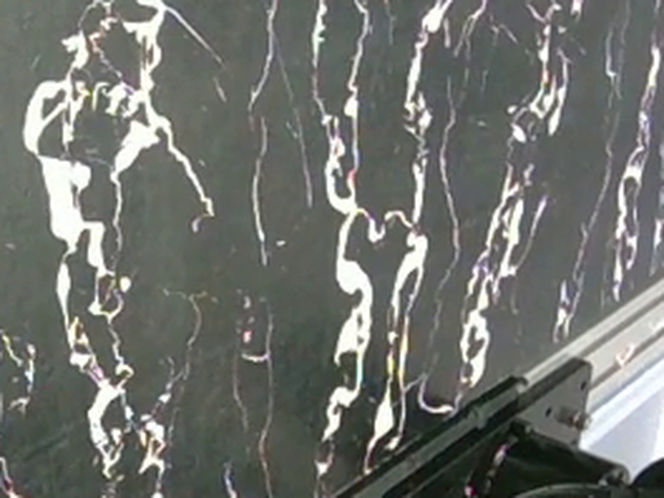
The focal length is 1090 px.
Measured from the camera, pixel (26,31) is 29.3cm away.
Measured from the camera, pixel (149,275) is 35.8cm away.
Measured from the camera, pixel (74,408) is 34.3cm away.
Measured from the camera, pixel (325,265) is 44.1cm away.
